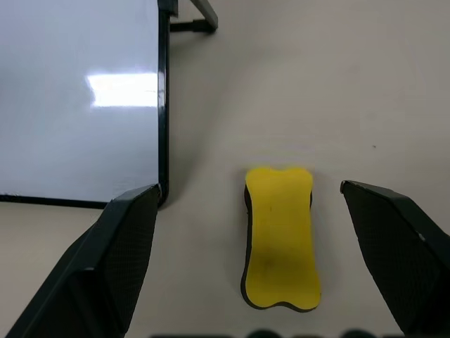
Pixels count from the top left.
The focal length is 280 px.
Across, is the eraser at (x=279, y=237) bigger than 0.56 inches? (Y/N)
Y.
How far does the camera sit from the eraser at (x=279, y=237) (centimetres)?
13.4 centimetres.
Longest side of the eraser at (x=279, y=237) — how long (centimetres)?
6.5 centimetres.
